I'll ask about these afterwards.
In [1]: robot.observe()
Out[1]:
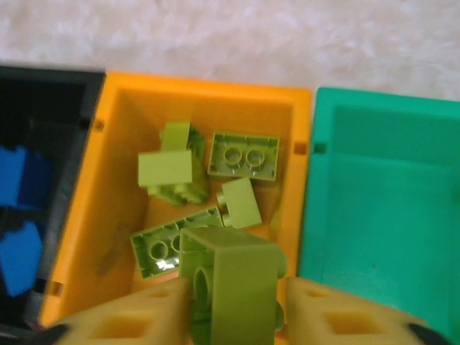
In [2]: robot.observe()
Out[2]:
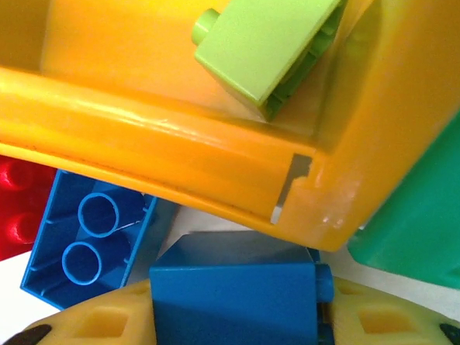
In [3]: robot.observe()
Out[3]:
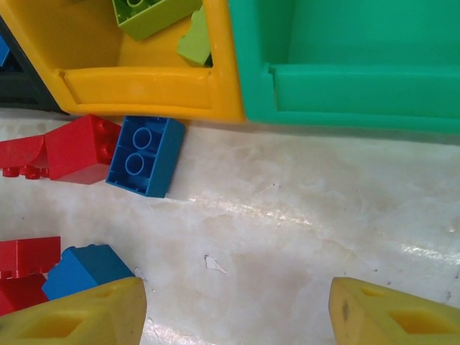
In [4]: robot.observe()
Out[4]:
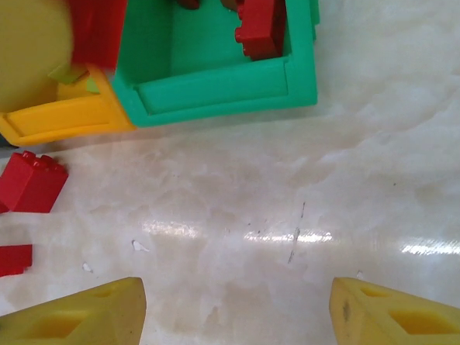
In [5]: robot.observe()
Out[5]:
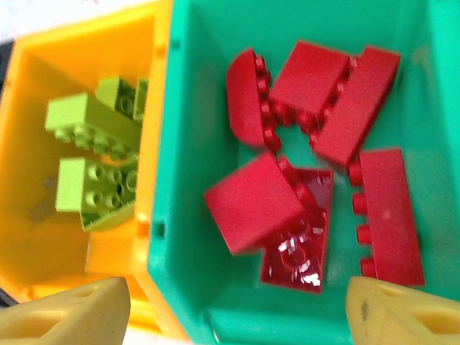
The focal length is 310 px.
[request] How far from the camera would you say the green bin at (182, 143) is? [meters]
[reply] 0.136
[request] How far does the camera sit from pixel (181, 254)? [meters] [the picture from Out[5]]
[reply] 0.129
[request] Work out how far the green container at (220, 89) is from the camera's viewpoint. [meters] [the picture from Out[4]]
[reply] 0.177
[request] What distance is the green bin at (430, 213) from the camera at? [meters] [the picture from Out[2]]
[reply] 0.046
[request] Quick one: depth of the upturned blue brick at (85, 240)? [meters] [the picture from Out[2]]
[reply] 0.091
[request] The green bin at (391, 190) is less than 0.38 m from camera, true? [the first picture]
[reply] Yes.
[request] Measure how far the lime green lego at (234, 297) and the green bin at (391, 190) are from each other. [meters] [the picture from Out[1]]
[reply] 0.182
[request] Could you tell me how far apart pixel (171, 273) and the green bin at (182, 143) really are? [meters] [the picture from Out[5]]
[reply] 0.055
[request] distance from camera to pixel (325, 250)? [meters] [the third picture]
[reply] 0.159
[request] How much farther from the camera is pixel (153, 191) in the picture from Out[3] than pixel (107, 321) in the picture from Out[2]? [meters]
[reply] 0.111
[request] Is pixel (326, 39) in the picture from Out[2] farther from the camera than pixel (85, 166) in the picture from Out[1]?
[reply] No.
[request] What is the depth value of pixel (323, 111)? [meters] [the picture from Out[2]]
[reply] 0.084
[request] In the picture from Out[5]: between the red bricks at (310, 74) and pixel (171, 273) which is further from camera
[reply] red bricks at (310, 74)
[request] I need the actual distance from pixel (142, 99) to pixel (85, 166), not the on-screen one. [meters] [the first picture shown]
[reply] 0.052
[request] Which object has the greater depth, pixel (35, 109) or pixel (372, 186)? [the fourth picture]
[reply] pixel (35, 109)
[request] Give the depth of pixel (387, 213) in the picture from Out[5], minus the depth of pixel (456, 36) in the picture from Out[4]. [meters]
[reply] -0.035
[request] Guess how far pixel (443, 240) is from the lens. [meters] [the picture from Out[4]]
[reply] 0.157
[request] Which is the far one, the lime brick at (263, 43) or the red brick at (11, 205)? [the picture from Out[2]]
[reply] red brick
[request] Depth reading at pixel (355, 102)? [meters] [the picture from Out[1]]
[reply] 0.161
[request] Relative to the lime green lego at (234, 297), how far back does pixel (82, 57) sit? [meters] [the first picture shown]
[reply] 0.203
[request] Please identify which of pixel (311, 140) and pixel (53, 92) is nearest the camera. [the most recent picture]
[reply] pixel (311, 140)
